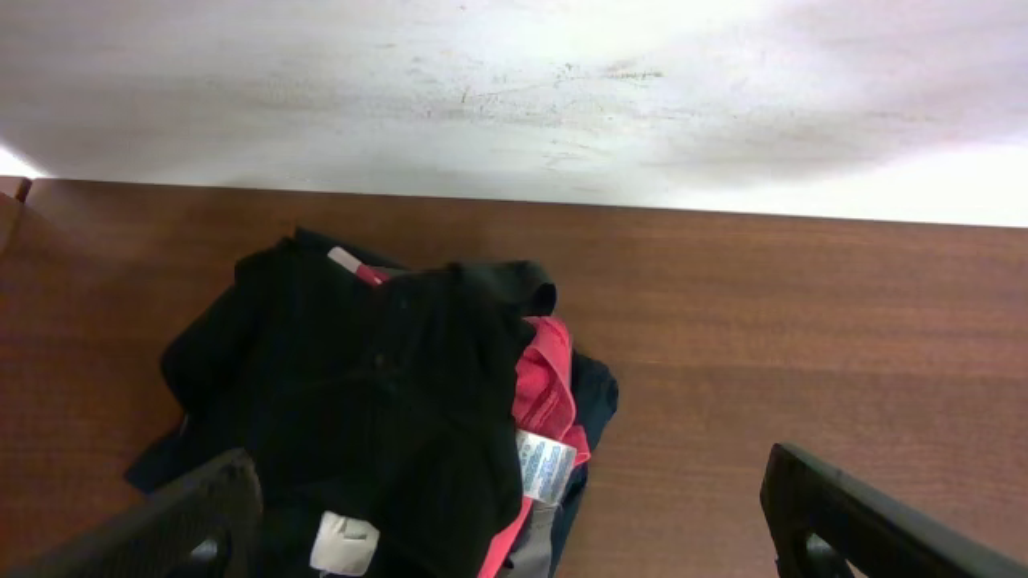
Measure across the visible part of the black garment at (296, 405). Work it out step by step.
True size ~ 21.5 cm
Edges: (165, 378), (516, 452)
Size in the image = sqrt((516 - 165)**2 + (452 - 378)**2) = 359 px
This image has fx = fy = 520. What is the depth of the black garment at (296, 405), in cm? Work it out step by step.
Distance = focal length * true size / size in the image = 520 * 21.5 / 359 = 31.1 cm
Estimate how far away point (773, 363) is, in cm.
44.9
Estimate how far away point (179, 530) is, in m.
0.073
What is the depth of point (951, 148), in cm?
39.7
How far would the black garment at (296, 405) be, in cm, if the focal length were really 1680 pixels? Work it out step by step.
Distance = focal length * true size / size in the image = 1680 * 21.5 / 359 = 100.6 cm
